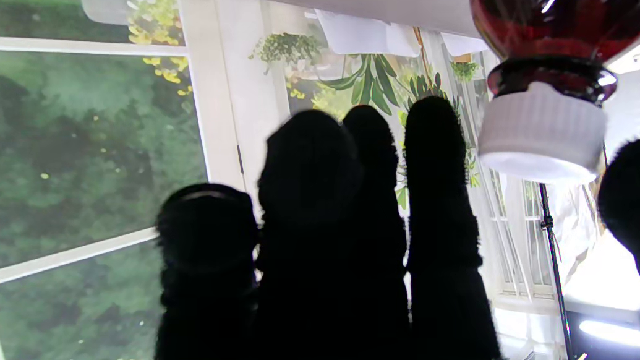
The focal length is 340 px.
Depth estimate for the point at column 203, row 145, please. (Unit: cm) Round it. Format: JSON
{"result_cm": 44}
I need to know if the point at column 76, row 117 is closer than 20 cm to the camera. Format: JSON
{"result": false}
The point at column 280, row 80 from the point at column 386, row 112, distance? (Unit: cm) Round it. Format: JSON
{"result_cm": 25}
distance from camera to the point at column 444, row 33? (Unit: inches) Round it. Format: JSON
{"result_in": 31}
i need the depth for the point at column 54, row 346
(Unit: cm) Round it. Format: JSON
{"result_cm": 36}
